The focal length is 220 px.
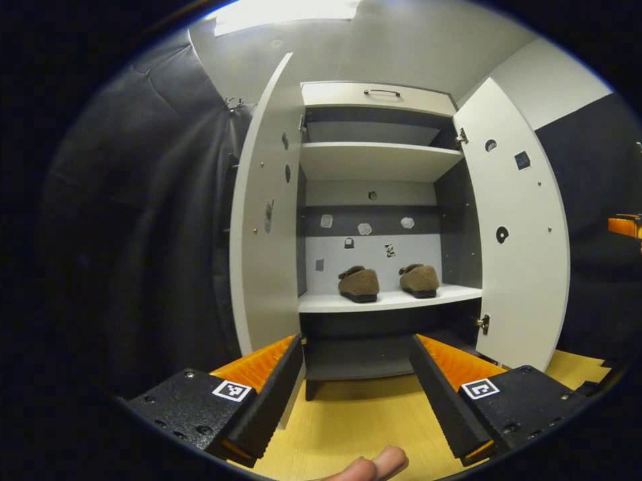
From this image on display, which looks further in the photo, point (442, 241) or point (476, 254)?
point (442, 241)

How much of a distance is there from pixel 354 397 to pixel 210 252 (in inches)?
29.48

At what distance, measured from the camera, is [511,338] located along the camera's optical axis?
0.866 feet

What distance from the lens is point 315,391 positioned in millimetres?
453

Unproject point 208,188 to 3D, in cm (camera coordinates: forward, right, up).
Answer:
(78.2, -47.8, 24.1)

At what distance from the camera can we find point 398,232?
2.312 feet

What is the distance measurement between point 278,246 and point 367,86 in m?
0.652

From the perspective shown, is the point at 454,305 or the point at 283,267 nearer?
the point at 283,267

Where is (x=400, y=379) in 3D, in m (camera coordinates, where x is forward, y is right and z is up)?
(0.465, 0.213, -0.465)

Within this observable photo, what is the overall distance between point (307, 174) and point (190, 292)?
2.055ft

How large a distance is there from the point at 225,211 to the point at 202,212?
10.8 cm

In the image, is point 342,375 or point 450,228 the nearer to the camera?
point 342,375

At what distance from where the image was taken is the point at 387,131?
640 millimetres

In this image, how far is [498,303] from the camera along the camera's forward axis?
1.096ft

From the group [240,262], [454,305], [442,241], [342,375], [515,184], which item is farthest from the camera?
[442,241]

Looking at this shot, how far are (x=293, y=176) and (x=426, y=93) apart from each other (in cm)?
57.4

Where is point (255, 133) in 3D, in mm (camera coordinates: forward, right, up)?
(228, -88, 149)

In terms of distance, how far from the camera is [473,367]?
7.2 cm

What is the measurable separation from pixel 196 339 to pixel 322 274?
21.46 inches

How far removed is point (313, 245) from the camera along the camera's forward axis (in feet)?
2.424

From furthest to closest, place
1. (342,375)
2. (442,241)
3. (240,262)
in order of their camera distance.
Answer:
1. (442,241)
2. (342,375)
3. (240,262)

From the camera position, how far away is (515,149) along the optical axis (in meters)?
0.258

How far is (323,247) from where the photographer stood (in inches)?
28.90
